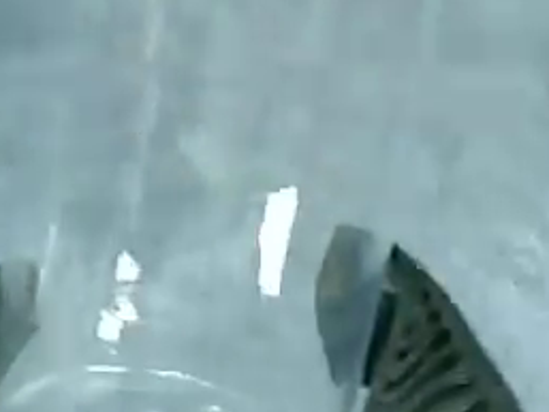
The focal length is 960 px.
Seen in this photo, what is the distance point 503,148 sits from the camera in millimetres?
217

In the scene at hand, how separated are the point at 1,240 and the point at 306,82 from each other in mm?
67

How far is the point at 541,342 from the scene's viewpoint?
228 mm

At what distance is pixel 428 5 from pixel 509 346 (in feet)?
0.259

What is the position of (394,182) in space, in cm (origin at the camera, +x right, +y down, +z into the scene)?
(2.6, -0.5, 21.0)

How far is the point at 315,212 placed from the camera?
0.175 m

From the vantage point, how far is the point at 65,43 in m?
0.184

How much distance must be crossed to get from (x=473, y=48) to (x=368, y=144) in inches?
1.46

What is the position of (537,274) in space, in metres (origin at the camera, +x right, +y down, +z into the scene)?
(0.059, 0.015, 0.225)

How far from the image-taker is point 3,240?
187 millimetres

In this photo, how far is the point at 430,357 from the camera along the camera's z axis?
0.099m

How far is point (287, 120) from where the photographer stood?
6.75 inches

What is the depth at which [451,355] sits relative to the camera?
9.8 cm

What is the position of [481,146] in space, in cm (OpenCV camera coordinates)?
(4.5, -1.3, 21.5)

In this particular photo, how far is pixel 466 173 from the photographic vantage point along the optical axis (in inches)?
8.47
